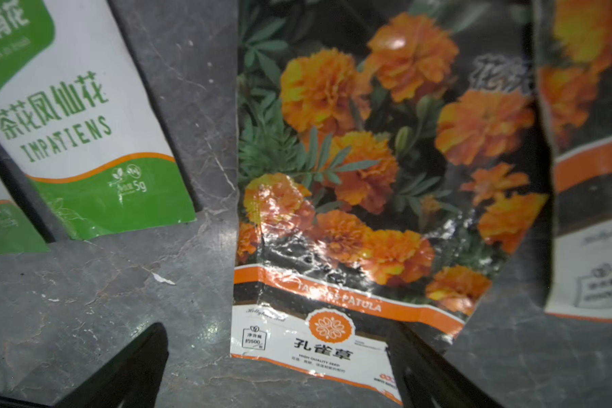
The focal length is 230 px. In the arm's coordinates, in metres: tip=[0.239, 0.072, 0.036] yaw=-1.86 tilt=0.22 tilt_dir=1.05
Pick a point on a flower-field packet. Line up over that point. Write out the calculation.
Flower-field packet: pixel (53, 84)
Where the gripper would land: (291, 285)
Error right in the picture ≈ -0.111 m
Error up in the picture ≈ 0.088 m
Picture right, in the arm's axes = (cos(yaw), sin(yaw)) = (cos(-1.86), sin(-1.86)) = (-0.285, -0.958)
Picture up, in the arm's axes = (-sin(yaw), cos(yaw)) = (0.958, -0.285)
Move = error right × picture right + error up × picture up = -0.111 × (-0.285, -0.958) + 0.088 × (0.958, -0.285) = (0.116, 0.081) m
Goal = tip + move = (0.239, 0.072) + (0.116, 0.081) = (0.355, 0.153) m
Distance to move = √(0.116² + 0.081²) = 0.141 m
Lined up to begin with (within 0.02 m)? 0.141 ≥ 0.02, so no
